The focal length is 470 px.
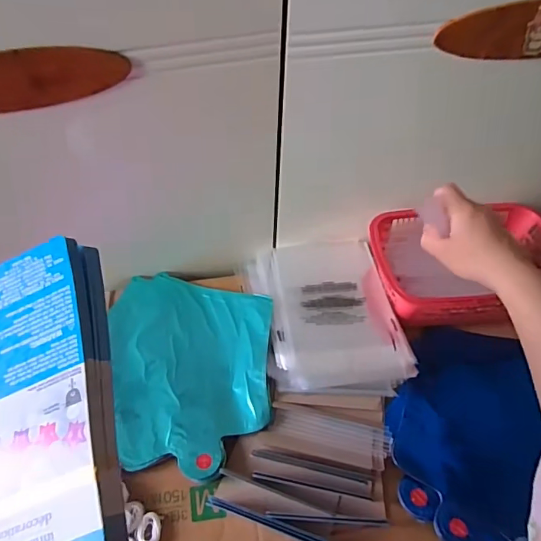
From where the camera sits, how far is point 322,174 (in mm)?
720

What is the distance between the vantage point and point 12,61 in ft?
1.27

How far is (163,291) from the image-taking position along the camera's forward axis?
60.0cm

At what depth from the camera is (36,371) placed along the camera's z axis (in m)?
0.23

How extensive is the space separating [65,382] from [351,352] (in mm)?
369

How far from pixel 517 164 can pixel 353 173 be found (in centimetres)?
22.3

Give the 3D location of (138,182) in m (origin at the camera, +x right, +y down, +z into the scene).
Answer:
(-0.184, -0.120, 0.650)

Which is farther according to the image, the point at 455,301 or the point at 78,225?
the point at 78,225

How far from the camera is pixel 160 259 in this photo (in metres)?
0.66

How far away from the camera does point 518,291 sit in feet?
1.39

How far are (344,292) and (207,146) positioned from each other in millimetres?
292

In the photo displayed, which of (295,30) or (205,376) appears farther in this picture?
(295,30)

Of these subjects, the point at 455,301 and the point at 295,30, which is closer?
the point at 455,301

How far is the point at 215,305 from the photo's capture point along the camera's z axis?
57.9 cm

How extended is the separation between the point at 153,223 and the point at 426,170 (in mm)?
402

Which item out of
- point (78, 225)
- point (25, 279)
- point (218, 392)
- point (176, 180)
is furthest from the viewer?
point (176, 180)

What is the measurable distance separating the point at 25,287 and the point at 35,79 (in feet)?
0.75

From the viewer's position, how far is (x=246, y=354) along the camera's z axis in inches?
20.81

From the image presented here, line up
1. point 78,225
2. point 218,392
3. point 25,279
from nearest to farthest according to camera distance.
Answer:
point 25,279
point 218,392
point 78,225

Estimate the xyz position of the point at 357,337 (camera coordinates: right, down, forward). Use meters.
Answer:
(0.098, 0.079, 0.539)

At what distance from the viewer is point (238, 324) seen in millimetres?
557

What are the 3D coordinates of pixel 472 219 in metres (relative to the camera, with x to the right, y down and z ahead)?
(0.191, -0.046, 0.468)

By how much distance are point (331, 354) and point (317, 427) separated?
91mm
